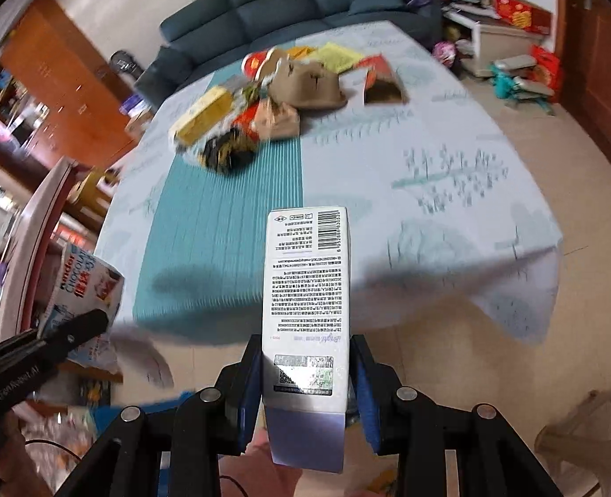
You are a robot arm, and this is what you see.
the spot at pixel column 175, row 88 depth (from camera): 1.64 m.
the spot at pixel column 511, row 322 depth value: 0.26 m.
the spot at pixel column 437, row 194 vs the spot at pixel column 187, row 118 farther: The spot at pixel column 187, row 118.
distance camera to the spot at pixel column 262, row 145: 0.34 m.
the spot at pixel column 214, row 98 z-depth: 0.40 m.
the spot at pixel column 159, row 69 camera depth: 1.46 m.
